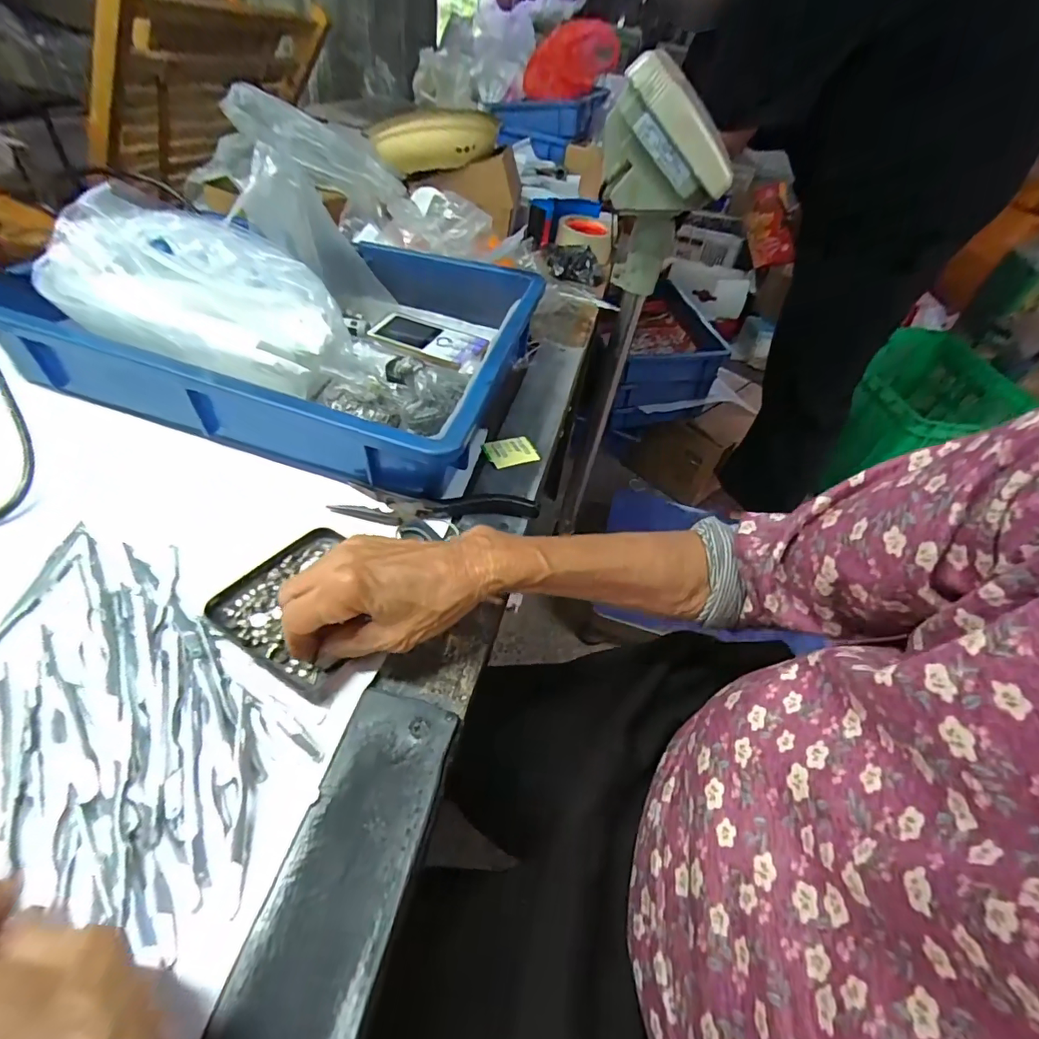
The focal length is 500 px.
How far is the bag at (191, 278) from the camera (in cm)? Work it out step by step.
Edge pixels: (47, 246), (351, 340)
Actual size ≈ 25.3 cm
Size in pixels = √((351 - 47)² + (340 - 246)²) = 318 px
Distance = focal length × actual size / size in pixels = 500 × 25.3 / 318 = 39.8 cm
